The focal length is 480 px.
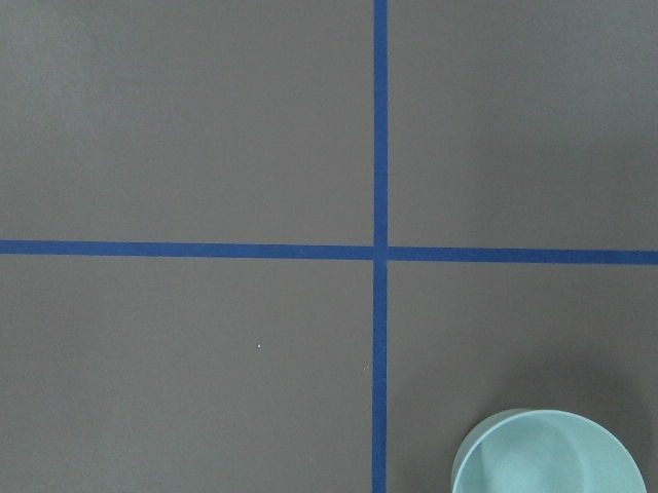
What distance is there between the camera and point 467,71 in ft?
1.145

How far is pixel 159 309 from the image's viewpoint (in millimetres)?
341

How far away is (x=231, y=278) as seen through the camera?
0.342 meters

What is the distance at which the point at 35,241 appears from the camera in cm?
34.4

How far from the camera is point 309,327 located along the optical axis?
0.339 meters

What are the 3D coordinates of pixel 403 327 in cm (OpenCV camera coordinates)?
(5.3, 5.6, 33.9)

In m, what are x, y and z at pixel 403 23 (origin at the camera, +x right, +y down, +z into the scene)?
(0.055, -0.166, 0.351)

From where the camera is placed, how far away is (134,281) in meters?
0.342

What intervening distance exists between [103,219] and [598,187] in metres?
0.358

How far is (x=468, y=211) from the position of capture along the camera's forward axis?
1.127ft

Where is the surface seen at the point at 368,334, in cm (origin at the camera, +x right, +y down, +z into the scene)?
(2.8, 6.1, 33.9)

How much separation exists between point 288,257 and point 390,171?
0.316 ft

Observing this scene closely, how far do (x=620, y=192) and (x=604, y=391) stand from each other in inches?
5.63

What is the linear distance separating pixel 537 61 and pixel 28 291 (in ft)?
1.330

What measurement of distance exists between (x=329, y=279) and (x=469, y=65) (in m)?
0.188

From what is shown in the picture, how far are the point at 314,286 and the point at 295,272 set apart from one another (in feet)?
0.054

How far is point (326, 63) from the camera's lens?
0.350 meters

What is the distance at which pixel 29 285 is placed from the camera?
34.2cm
